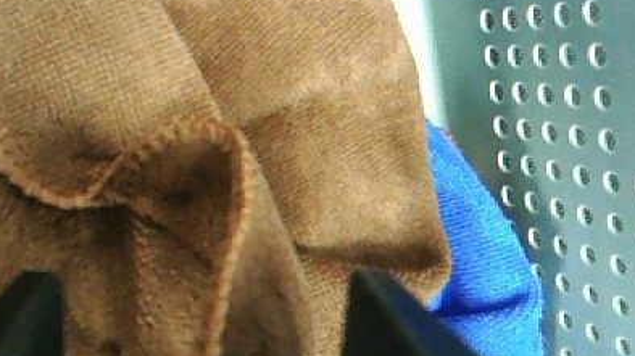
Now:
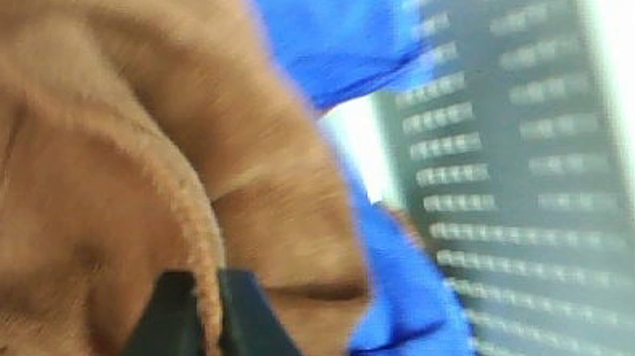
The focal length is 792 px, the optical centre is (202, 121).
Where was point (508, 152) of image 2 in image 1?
out of view
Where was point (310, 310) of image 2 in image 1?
hidden
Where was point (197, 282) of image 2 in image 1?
on the gripper
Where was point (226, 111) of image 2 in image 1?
out of view
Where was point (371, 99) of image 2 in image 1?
out of view
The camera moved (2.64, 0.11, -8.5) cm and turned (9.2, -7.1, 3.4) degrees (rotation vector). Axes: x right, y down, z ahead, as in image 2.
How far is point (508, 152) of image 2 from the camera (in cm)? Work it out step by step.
Match in image 1: out of view, so can't triangulate
Depth by eye ~ 23.8 cm
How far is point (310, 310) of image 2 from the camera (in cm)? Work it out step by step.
Match in image 1: hidden, so can't triangulate
Depth by eye ~ 24.5 cm
